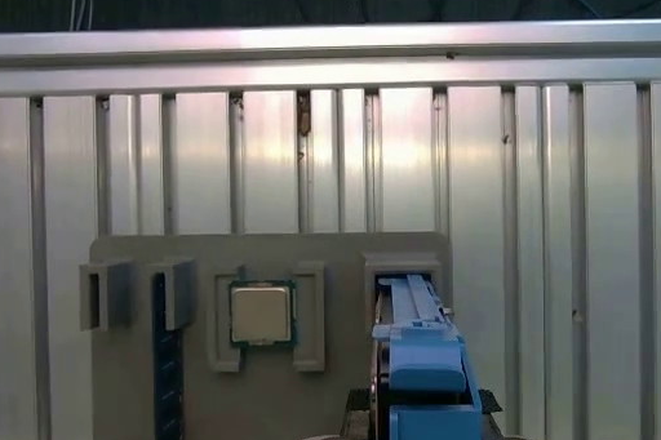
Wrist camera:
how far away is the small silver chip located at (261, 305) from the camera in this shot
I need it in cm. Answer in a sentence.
The distance between the lens and the small silver chip located at (261, 305) is 27.9 cm.
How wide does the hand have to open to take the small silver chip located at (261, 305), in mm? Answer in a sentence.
Edge to edge, the small silver chip located at (261, 305) spans 33 mm.
